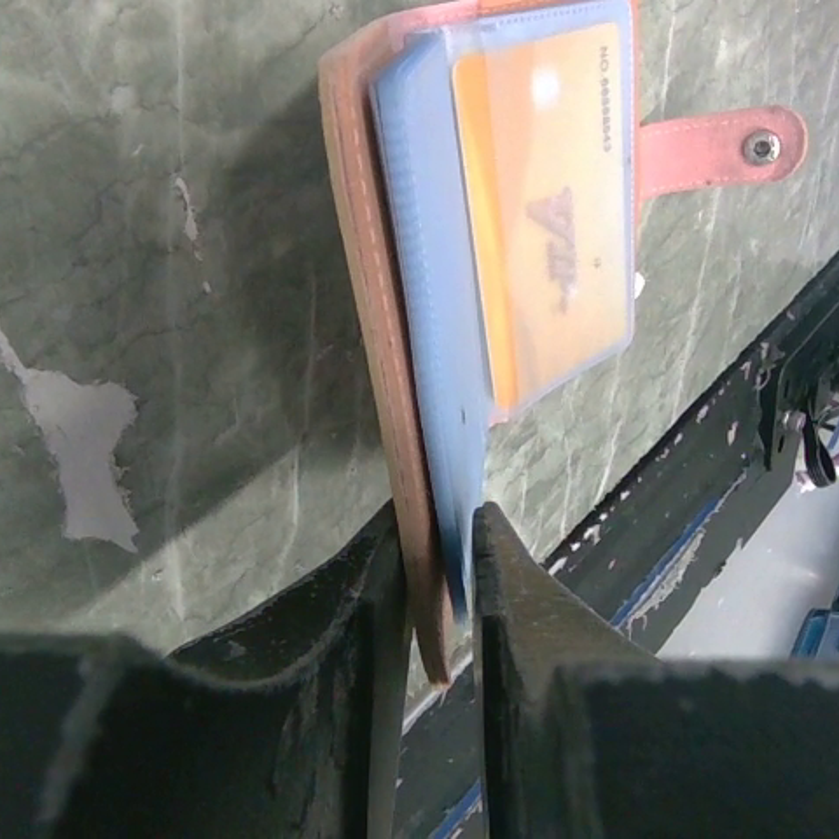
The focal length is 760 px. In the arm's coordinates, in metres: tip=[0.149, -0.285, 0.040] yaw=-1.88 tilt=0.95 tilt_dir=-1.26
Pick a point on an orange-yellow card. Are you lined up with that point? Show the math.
Orange-yellow card: at (540, 91)
Spot straight below the gripper: (327, 459)
Offset right in the picture ≈ 0.057 m
Offset up in the picture ≈ 0.078 m
Picture right, in the arm's axes = (cos(yaw), sin(yaw)) = (cos(-1.88), sin(-1.88)) = (-0.304, -0.953)
Picture up, in the arm's axes = (-sin(yaw), cos(yaw)) = (0.953, -0.304)
Move = offset right × picture right + offset up × picture up = 0.057 × (-0.304, -0.953) + 0.078 × (0.953, -0.304) = (0.057, -0.078) m
Goal = tip + move = (0.149, -0.285) + (0.057, -0.078) = (0.206, -0.363) m
Distance to move = √(0.057² + (-0.078)²) = 0.097 m
Lined up (within 0.02 m)? 0.097 ≥ 0.02, so no
